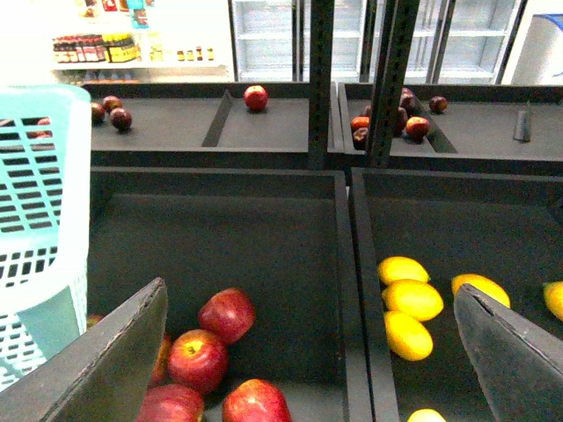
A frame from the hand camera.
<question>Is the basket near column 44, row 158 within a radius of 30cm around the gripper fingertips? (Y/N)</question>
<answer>N.</answer>
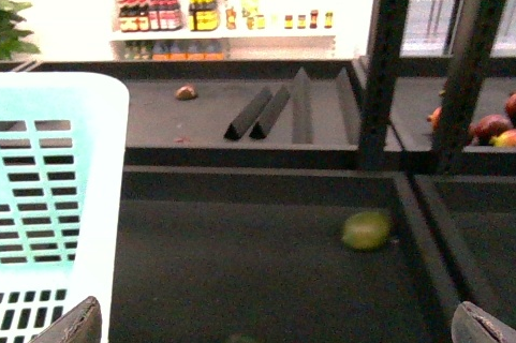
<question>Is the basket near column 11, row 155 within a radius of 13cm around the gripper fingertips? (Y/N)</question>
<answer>N.</answer>
